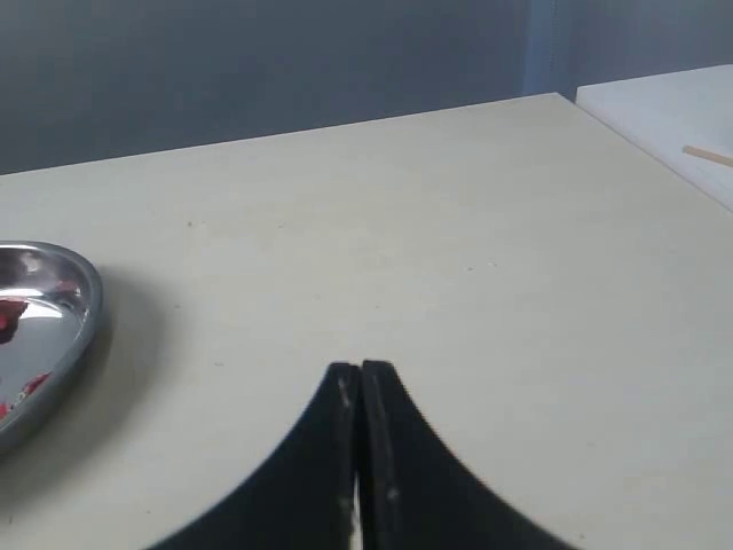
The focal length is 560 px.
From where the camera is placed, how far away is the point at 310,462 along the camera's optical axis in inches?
3.06

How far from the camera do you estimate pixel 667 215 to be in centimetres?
45.6

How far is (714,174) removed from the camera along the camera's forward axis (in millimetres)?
490

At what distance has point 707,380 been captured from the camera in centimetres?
32.4

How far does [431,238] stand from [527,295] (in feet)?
0.315

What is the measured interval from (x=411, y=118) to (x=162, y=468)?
1.543ft

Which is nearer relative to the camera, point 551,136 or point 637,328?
point 637,328

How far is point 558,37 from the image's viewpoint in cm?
73.8

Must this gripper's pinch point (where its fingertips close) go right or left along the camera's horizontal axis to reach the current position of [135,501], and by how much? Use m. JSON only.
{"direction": "left", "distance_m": 0.117}

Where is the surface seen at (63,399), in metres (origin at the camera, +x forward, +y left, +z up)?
(0.344, 0.182, -0.090)

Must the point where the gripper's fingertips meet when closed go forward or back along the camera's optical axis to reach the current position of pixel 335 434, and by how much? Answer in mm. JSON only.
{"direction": "back", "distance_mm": 35}

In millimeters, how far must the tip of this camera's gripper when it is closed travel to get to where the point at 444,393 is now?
223

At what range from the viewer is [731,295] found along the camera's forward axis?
0.377m

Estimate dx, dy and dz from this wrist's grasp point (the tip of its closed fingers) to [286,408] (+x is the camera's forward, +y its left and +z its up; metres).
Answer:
(0.212, 0.046, -0.061)

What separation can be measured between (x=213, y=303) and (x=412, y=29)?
47.2cm

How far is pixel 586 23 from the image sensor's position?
2.387 feet

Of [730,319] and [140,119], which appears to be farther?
[140,119]

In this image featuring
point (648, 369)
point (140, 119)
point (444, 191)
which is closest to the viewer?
point (648, 369)

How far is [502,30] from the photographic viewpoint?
2.416 ft

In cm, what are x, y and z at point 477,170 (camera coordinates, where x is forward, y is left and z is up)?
(54.4, -10.7, 7.7)

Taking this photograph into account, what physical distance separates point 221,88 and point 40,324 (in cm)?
40.9

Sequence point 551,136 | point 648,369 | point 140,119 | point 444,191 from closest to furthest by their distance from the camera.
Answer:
1. point 648,369
2. point 444,191
3. point 551,136
4. point 140,119

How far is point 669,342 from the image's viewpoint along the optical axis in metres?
0.350

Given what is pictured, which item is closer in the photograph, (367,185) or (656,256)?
(656,256)

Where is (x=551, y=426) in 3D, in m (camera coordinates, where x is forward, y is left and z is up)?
(0.308, -0.101, -0.096)

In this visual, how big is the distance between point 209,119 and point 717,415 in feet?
2.094

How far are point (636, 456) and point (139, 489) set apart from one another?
0.843 feet
